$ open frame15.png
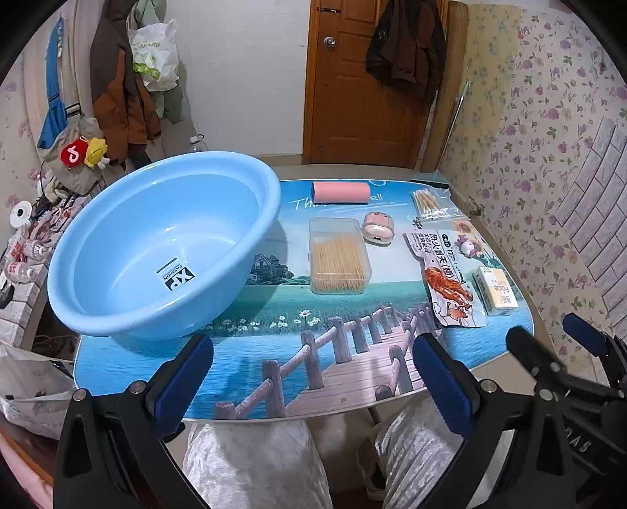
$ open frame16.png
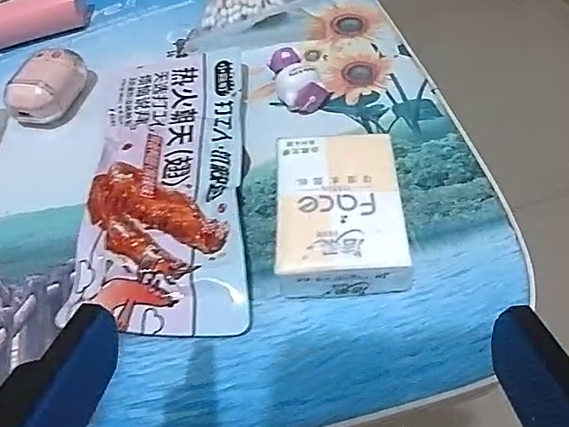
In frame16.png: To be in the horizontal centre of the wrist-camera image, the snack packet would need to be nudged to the right.
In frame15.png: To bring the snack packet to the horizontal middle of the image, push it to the left.
